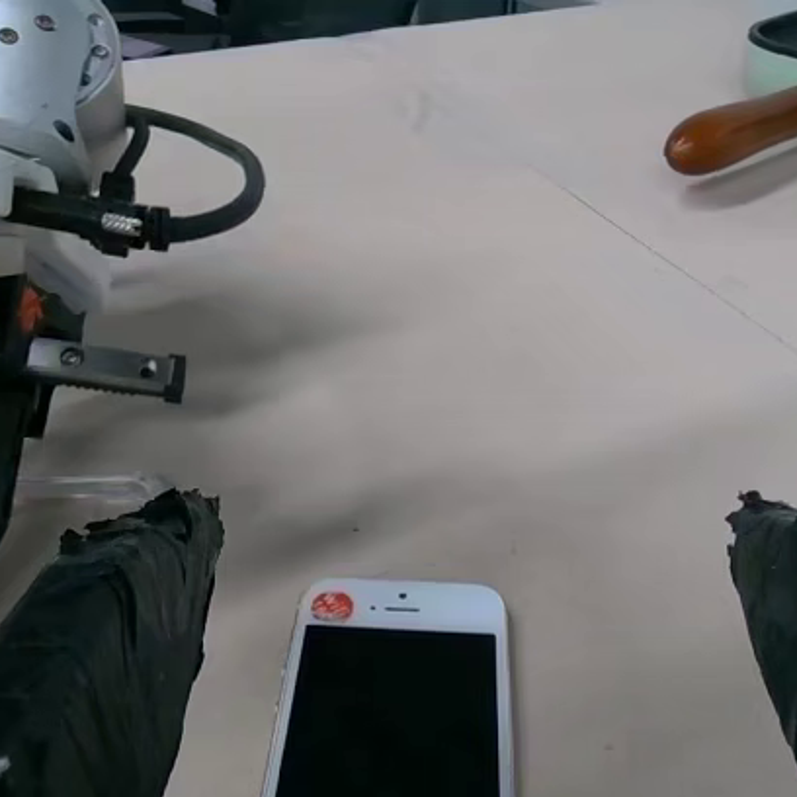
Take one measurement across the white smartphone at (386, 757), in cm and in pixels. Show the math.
Real span ≈ 5.5 cm
Opposite edges: (268, 757), (514, 757)
Apparent span = 514 - 268 = 246 px
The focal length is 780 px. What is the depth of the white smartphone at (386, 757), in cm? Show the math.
Depth = focal length · real span / apparent span = 780 · 5.5 / 246 = 17.4 cm
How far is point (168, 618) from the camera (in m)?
0.083
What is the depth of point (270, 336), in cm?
28.8
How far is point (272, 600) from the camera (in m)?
0.205
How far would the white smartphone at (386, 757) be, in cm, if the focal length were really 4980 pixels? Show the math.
Depth = focal length · real span / apparent span = 4980 · 5.5 / 246 = 111.3 cm
